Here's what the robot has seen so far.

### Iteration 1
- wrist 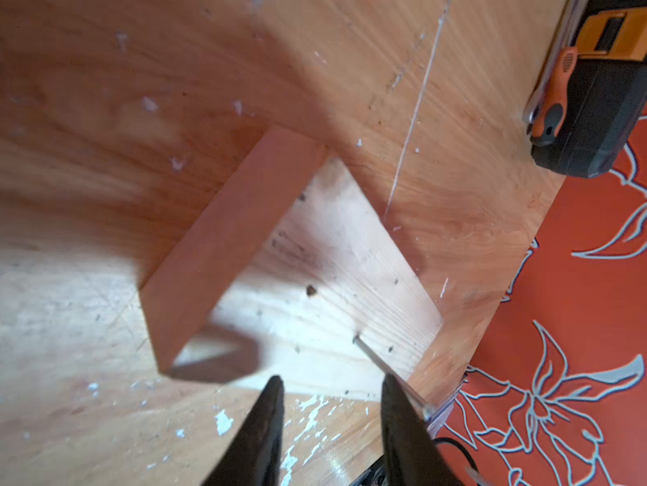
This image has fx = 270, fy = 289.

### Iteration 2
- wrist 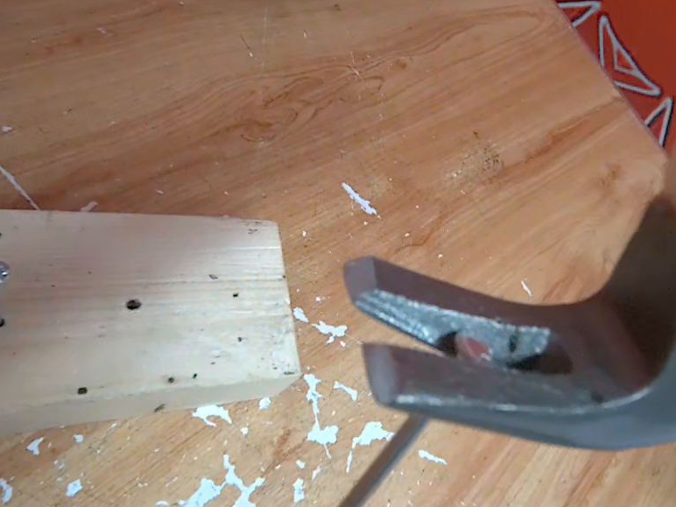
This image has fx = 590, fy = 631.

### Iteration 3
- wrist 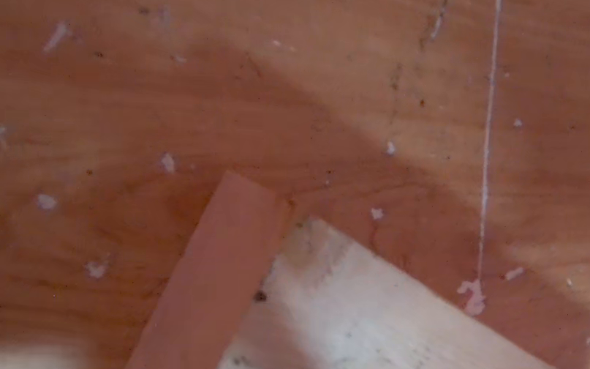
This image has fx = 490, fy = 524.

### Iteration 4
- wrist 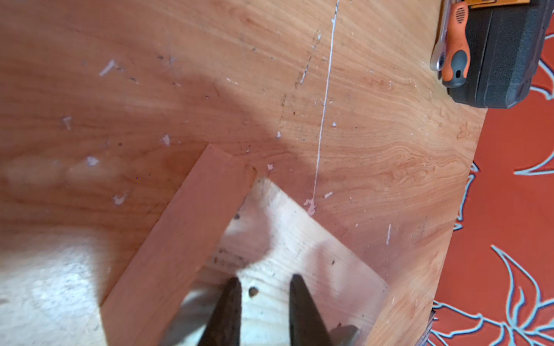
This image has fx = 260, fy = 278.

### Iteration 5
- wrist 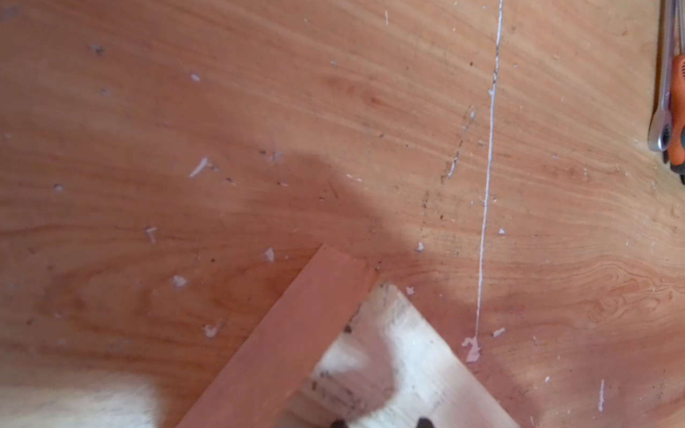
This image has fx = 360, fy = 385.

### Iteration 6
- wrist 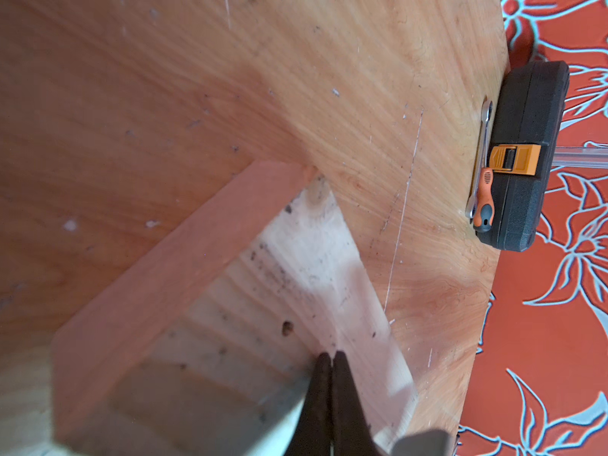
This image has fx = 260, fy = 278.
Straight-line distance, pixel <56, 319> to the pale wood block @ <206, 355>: 5cm.
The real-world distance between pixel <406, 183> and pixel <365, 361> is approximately 13cm.
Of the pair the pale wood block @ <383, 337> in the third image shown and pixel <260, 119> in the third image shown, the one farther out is pixel <260, 119> in the third image shown.
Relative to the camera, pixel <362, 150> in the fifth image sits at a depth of 13cm.
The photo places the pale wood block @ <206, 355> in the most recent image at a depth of 6cm.
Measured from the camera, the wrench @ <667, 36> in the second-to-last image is 24cm away.
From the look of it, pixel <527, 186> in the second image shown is 48cm from the camera.
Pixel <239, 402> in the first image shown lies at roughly 17cm from the camera.
